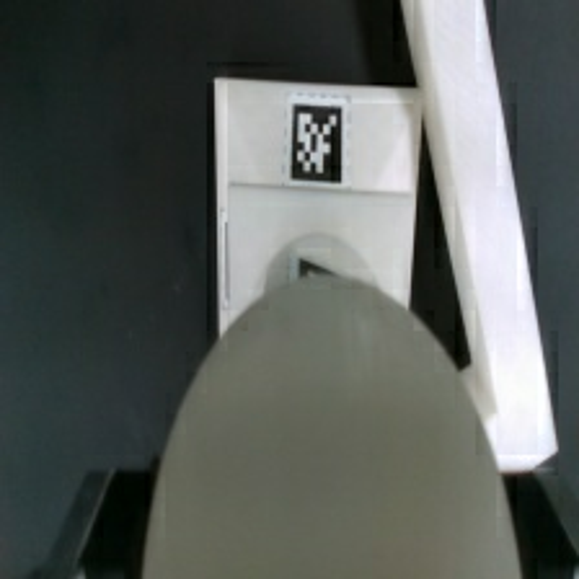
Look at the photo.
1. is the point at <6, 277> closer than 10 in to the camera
Yes.
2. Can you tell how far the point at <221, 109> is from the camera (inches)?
About 6.8 in.
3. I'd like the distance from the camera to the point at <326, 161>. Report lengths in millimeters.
About 168 mm.
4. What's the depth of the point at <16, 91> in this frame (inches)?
About 7.3 in.
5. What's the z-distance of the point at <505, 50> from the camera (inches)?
About 6.7 in.
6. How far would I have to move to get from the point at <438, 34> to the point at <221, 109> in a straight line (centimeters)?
About 8.7 cm.
